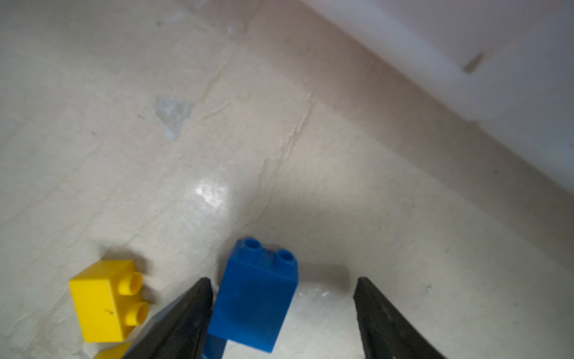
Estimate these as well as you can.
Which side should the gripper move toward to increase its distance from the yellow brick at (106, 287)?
Right.
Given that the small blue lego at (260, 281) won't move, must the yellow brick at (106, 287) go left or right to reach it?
Right.
